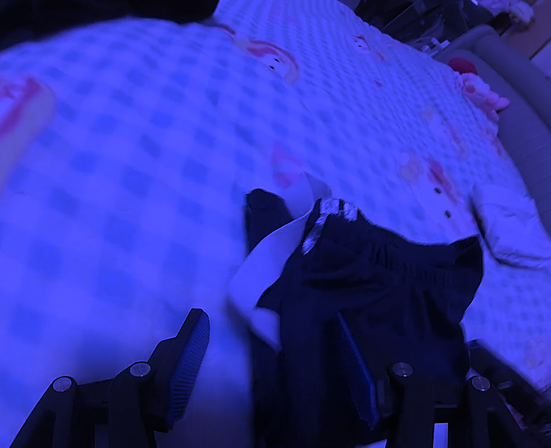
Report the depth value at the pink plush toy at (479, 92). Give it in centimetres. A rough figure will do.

70 cm

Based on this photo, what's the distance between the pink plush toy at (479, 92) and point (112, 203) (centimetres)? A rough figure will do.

109 cm

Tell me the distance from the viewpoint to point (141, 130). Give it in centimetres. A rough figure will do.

14 cm

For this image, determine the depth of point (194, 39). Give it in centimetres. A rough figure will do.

23 cm

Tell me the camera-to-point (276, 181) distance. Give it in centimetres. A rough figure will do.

18 cm

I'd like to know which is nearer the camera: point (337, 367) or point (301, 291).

point (337, 367)

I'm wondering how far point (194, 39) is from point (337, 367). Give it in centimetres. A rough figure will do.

30 cm

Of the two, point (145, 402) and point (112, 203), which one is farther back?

point (112, 203)

